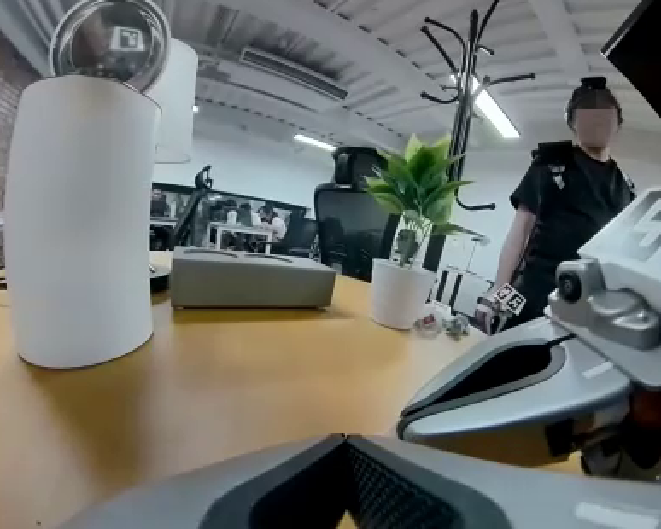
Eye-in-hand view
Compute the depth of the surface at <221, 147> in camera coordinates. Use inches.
180.1 in, roughly.

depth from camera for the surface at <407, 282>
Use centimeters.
Somewhere near 37.9 cm.

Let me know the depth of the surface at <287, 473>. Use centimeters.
Around 6.6 cm.

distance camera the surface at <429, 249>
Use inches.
Around 31.6 in.

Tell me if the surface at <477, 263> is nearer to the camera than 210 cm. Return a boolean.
False

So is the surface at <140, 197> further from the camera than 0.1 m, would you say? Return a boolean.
True

